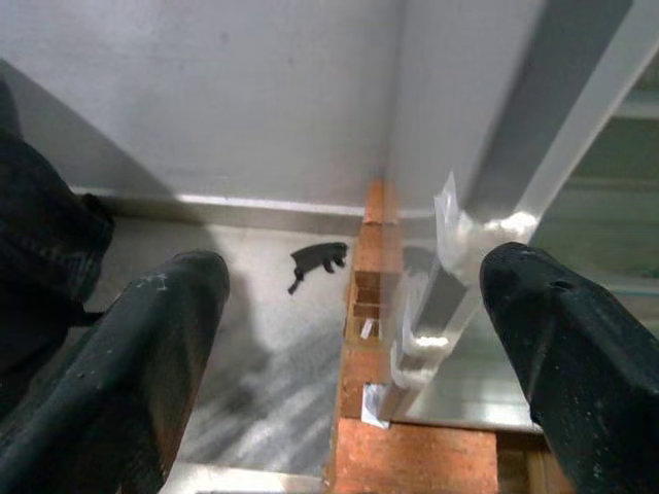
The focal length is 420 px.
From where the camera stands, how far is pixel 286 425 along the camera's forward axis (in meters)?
0.75

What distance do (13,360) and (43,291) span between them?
7.6 centimetres

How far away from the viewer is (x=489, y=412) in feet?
1.72

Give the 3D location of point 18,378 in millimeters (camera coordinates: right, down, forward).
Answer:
(-338, 139, 442)

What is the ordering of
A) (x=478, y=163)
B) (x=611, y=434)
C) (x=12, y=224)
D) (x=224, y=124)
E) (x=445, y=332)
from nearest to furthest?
1. (x=611, y=434)
2. (x=478, y=163)
3. (x=445, y=332)
4. (x=12, y=224)
5. (x=224, y=124)

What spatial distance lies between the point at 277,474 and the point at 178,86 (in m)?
0.68

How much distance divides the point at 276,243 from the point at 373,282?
0.981ft

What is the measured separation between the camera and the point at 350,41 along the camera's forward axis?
572 millimetres

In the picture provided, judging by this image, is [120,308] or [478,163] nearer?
[120,308]

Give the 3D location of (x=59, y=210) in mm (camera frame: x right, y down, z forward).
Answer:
(-335, -47, 503)

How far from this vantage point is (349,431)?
56.3 centimetres

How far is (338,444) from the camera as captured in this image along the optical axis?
0.56m

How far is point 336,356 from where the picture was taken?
2.648 ft

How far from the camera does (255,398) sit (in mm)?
775

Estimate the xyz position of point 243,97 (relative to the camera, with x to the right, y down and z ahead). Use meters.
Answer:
(-0.145, -0.248, 0.674)

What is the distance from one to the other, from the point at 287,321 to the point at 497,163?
74.4 centimetres

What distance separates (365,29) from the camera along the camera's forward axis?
21.87 inches

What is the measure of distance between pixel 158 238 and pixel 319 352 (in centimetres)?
45.4

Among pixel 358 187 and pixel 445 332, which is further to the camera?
pixel 358 187

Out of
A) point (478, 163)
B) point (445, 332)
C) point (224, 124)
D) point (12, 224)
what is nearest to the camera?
point (478, 163)

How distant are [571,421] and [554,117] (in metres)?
0.08

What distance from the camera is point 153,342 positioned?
2.46 inches

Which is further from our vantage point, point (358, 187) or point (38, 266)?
point (358, 187)
